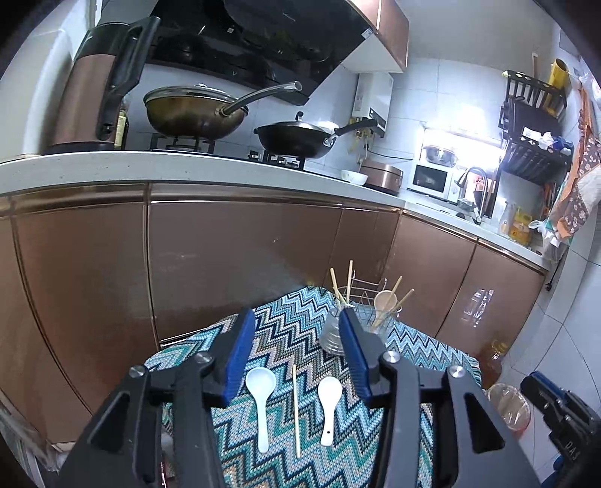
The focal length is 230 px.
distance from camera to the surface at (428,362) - 455 millimeters
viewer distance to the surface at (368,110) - 1298 millimeters
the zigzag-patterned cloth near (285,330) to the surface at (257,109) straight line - 977 millimeters
